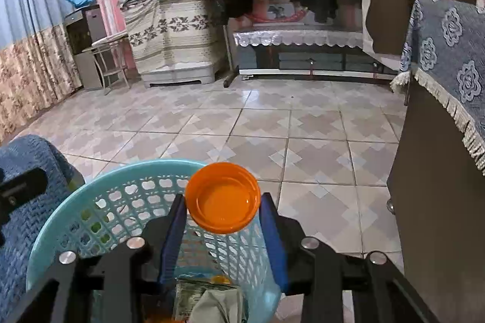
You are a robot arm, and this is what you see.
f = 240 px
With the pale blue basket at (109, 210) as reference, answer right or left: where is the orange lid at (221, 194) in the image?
right

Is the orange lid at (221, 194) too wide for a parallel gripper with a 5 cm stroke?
no

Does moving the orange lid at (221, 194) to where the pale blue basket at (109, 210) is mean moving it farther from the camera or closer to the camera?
farther

